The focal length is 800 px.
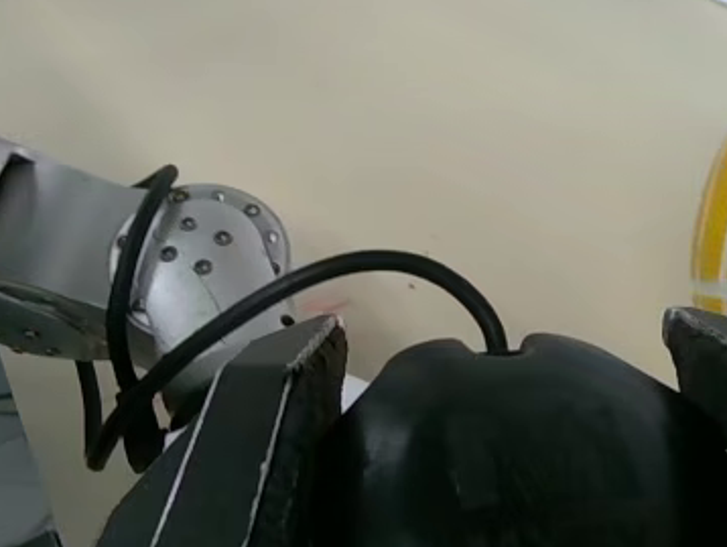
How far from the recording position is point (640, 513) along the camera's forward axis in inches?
2.66

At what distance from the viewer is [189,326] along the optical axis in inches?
9.36

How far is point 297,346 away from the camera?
8.4cm

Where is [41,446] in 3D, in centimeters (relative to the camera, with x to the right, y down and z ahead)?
(-12.2, 6.6, 31.2)

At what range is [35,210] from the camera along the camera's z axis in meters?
0.258

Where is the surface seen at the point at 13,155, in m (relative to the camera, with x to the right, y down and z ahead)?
(-0.110, -0.037, 0.259)

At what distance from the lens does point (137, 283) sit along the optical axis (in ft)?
0.817

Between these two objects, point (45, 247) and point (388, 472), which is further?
point (45, 247)

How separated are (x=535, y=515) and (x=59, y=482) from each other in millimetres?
271

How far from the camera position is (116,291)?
0.243 m

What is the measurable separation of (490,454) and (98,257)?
212mm

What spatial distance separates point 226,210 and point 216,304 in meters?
0.038

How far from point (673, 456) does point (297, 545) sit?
0.036 metres

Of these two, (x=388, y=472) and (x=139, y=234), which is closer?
(x=388, y=472)

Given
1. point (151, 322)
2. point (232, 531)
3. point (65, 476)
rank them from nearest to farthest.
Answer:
point (232, 531)
point (151, 322)
point (65, 476)

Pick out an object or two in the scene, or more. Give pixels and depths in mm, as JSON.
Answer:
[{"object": "black T-handle", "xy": [500, 521], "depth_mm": 66}]

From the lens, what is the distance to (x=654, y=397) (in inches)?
3.11

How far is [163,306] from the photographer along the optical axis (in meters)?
0.243
